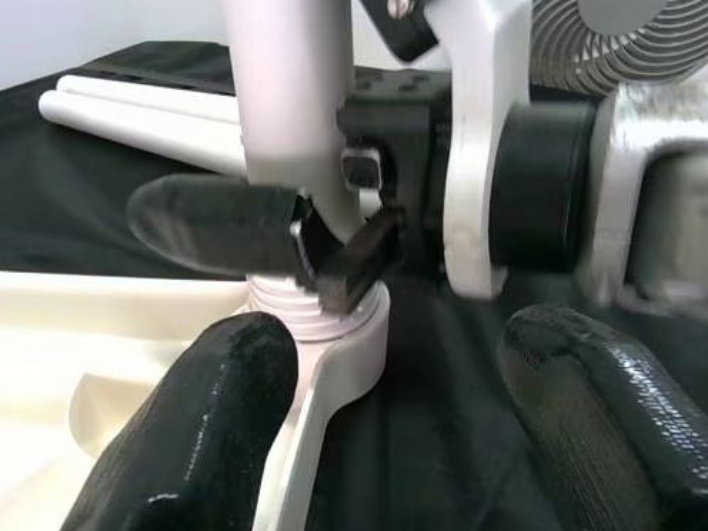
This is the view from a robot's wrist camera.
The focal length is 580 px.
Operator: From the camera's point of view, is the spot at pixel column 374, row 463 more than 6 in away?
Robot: yep
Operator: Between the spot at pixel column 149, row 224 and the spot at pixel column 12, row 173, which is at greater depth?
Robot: It's the spot at pixel column 12, row 173.
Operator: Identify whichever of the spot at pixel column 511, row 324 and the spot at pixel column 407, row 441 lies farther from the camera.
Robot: The spot at pixel column 407, row 441, by depth.
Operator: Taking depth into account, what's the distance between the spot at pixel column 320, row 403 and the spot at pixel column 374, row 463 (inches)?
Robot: Just about 1.2 in.
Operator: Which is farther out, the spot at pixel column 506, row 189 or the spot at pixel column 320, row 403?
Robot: The spot at pixel column 320, row 403 sits farther back.
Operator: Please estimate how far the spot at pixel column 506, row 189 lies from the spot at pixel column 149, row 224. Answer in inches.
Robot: They're about 4.1 in apart.
